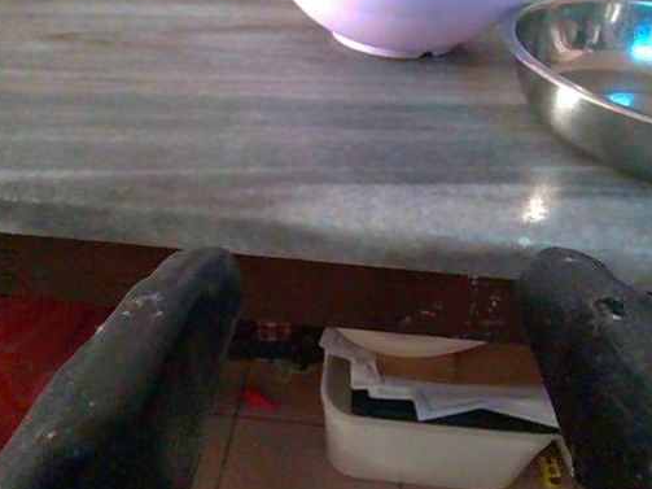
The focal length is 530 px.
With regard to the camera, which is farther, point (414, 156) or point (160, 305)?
point (414, 156)

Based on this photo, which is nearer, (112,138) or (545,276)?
(545,276)

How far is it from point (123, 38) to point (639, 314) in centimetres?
25.9

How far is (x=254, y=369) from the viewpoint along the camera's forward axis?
89.5 cm

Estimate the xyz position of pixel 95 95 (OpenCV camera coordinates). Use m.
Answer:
(-0.092, -0.060, 0.215)

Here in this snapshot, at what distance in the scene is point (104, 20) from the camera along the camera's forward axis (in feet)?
0.900

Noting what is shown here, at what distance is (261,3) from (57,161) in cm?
16.8

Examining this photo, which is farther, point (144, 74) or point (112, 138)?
point (144, 74)

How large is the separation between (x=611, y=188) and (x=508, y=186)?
0.036m

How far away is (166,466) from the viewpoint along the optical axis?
0.068 m

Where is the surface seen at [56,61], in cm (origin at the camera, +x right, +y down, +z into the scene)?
(-11.9, -8.1, 23.7)

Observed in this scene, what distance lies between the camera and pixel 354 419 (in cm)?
67.0

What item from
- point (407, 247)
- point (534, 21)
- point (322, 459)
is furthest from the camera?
point (322, 459)

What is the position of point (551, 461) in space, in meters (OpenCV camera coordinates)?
(0.351, 0.337, 0.799)

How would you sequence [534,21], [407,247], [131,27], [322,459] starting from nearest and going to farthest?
[407,247], [534,21], [131,27], [322,459]

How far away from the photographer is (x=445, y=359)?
0.635 metres

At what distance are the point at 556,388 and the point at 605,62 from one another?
0.202 m

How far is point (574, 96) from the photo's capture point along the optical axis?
0.155 metres

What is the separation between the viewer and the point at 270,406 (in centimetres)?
85.9

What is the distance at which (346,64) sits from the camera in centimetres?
24.1

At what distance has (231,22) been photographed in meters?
0.275

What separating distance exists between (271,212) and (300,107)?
64 millimetres

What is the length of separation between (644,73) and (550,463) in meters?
0.736
